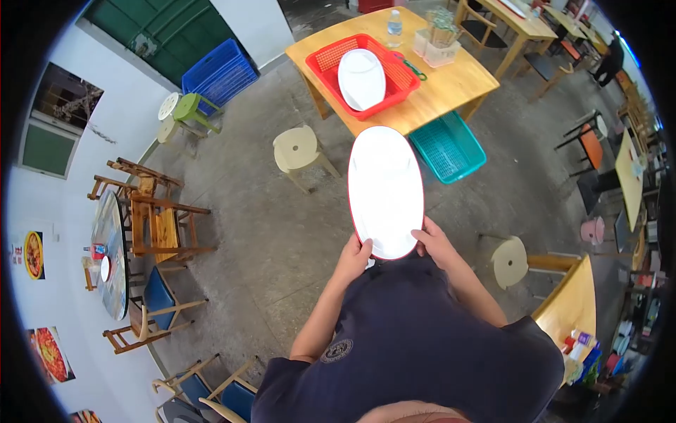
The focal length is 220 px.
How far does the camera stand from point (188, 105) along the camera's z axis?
125.6 cm

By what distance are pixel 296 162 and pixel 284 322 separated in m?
1.197

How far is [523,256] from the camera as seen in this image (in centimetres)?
88.6

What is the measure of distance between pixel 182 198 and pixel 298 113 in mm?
1372

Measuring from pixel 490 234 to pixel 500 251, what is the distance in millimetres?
546

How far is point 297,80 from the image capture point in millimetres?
1665

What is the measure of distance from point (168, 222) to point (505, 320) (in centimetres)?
190.3

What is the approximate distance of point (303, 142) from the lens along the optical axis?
3.634 ft

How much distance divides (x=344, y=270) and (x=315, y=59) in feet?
2.676

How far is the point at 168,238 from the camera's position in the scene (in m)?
1.230

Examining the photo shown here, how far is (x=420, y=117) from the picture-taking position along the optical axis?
0.724 metres

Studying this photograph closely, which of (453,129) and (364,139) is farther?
(453,129)

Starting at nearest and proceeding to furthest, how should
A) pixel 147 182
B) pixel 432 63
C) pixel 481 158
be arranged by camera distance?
pixel 432 63 < pixel 481 158 < pixel 147 182

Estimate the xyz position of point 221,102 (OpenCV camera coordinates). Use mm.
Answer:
(-1236, -1219, 1744)

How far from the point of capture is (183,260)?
1613mm

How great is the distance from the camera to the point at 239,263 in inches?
60.63

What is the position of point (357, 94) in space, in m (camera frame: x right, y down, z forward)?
(0.058, -0.474, 0.714)

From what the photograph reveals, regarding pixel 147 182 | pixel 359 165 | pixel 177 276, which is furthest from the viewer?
pixel 177 276

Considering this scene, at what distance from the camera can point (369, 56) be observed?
716 mm

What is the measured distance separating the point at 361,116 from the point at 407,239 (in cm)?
46.7

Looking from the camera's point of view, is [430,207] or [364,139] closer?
[364,139]

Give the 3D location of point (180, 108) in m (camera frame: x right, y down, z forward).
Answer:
(-1.371, -0.958, 1.275)

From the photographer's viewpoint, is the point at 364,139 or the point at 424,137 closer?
the point at 364,139
